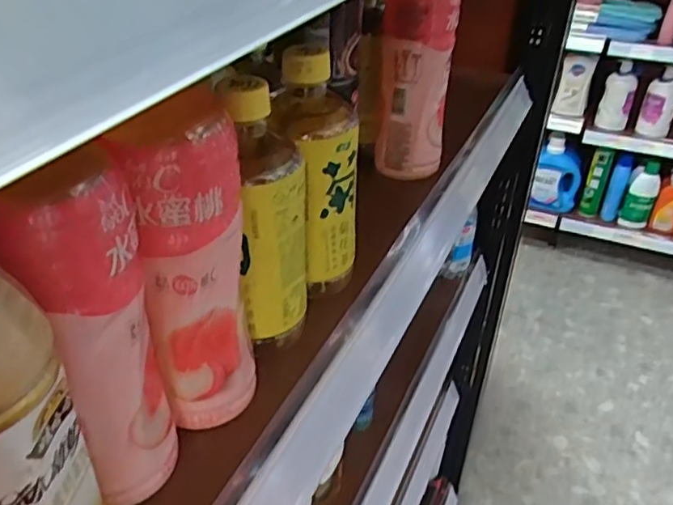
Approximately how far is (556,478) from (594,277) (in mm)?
795

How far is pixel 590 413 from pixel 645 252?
2.143ft

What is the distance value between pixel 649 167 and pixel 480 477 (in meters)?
1.09

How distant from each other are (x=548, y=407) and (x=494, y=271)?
2.375ft

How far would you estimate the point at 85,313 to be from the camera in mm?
247

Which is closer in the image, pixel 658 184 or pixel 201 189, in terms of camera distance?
pixel 201 189

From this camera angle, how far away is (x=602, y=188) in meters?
2.10

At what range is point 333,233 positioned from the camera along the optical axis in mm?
434

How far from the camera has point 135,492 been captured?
31.1cm

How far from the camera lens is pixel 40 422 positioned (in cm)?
21.5

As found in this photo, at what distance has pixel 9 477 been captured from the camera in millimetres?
209

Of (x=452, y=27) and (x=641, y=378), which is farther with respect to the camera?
(x=641, y=378)

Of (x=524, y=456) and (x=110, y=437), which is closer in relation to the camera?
(x=110, y=437)

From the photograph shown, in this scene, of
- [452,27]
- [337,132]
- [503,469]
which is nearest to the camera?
[337,132]

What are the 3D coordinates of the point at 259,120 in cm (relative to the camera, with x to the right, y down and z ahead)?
(-4.2, -7.2, 34.3)

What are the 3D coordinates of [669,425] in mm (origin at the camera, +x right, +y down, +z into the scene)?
(847, 441, 1668)

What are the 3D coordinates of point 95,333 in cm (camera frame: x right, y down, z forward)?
(-9.9, 3.3, 25.3)

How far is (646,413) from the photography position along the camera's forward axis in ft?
5.77

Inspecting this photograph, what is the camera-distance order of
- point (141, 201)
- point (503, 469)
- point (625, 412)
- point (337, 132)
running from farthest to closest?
point (625, 412) → point (503, 469) → point (337, 132) → point (141, 201)

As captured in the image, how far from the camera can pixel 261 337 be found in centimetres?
39.8

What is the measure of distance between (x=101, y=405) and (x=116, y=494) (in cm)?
5.9

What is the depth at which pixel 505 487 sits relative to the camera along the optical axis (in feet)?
5.07

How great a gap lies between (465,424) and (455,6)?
1005 millimetres
